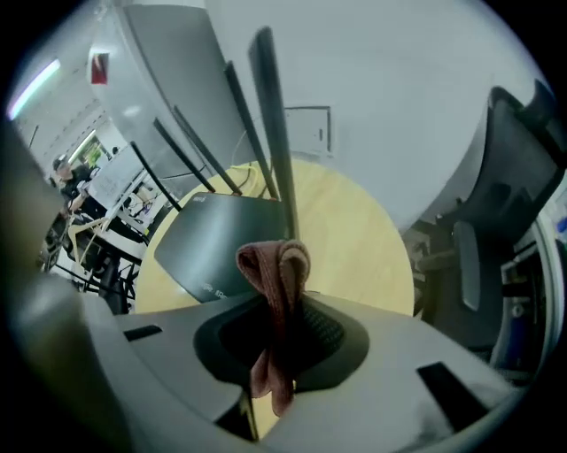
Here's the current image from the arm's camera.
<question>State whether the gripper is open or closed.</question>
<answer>Closed on something</answer>
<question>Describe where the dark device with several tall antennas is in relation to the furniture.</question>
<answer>The device with antennas is on the round, light wooden table.</answer>
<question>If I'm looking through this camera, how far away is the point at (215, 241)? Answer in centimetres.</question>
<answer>18.1</answer>
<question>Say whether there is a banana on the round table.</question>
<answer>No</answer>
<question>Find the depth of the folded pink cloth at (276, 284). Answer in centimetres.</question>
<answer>8.7</answer>
